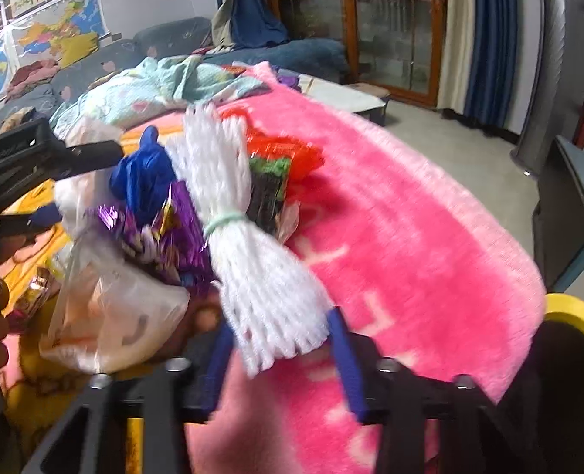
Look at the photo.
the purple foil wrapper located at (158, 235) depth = 0.121 metres
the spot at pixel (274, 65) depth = 1.381 metres
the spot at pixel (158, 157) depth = 0.134 metres
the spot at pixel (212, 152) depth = 0.130 metres
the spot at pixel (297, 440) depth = 0.091 metres
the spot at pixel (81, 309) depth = 0.094 metres
